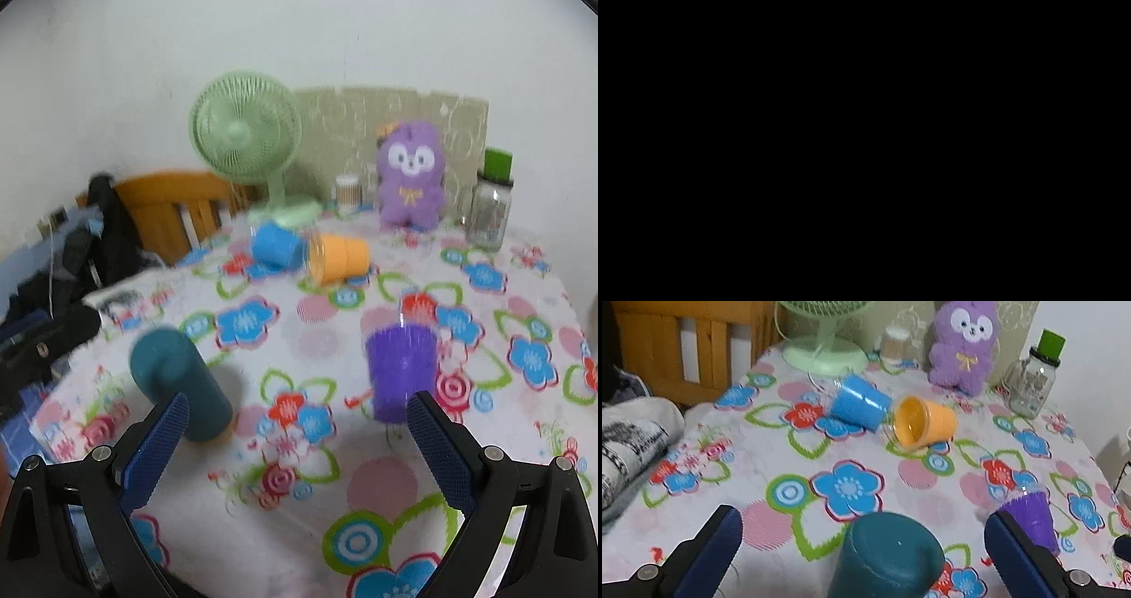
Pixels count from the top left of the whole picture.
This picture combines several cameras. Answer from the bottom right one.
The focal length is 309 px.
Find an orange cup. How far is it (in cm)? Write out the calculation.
Pixel: (924, 420)
Opposite edges: (892, 426), (955, 414)
Apparent size = sqrt((955 - 892)^2 + (426 - 414)^2) = 64 px
Actual size: about 9.3 cm
Depth = focal length * actual size / apparent size = 309 * 9.3 / 64 = 44.9 cm
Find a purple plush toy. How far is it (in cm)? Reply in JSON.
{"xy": [963, 343], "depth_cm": 57.6}
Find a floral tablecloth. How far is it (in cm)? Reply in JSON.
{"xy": [759, 524], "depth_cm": 28.2}
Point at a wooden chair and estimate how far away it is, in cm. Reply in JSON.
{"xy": [655, 344], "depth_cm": 70.7}
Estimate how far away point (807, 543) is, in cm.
27.5
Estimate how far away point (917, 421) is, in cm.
43.1
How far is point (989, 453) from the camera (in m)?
0.452
